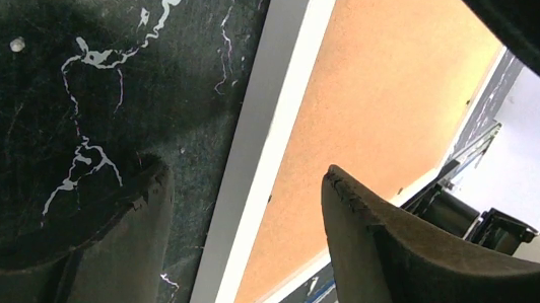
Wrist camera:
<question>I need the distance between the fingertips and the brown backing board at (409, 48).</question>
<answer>134 millimetres</answer>
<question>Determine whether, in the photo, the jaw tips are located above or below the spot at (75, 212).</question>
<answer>above</answer>
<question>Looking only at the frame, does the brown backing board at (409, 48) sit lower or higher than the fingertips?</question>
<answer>higher</answer>
